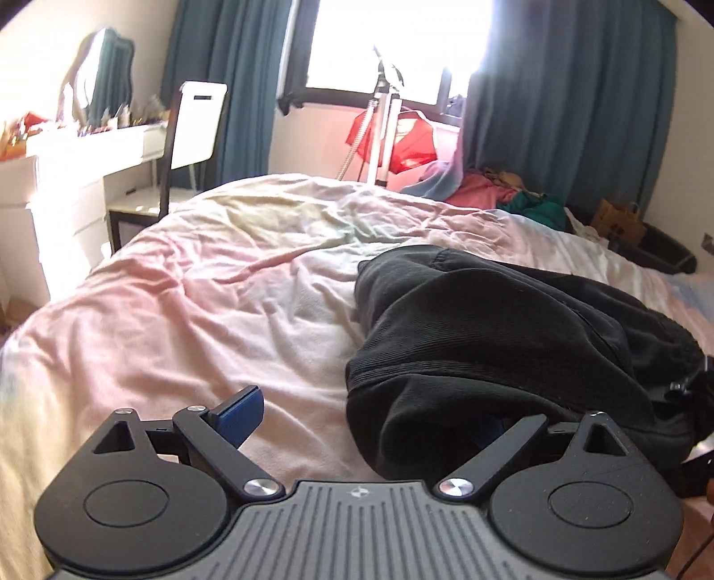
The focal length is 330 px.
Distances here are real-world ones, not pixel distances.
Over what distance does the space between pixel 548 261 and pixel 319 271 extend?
0.525m

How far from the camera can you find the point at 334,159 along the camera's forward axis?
1.756m

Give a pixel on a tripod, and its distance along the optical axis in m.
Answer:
[384,116], 1.142 m

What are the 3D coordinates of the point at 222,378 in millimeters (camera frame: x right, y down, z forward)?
(-115, 55, 259)

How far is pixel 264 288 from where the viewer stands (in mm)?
379

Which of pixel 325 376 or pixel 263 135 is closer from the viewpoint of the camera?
pixel 325 376

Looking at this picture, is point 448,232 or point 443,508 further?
point 448,232

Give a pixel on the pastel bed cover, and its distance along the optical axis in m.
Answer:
(201, 312), 0.321 m

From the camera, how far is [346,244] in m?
0.550

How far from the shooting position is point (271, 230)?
0.541 metres

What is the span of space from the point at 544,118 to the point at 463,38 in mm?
656

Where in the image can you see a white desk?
[80,156]

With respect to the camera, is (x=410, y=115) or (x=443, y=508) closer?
(x=443, y=508)

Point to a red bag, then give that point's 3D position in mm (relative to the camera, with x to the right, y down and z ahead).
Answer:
[402, 138], at (185, -779, 1363)

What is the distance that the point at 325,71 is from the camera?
5.299 ft

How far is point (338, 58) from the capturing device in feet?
5.141

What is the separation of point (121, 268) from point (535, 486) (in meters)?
0.467

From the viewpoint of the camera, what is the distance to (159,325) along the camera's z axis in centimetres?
29.6

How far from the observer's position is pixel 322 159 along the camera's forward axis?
5.783ft

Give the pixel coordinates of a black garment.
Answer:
(504, 339)

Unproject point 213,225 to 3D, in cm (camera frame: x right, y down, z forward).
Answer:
(-25.5, -15.0, 52.7)

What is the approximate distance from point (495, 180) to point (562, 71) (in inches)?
32.53
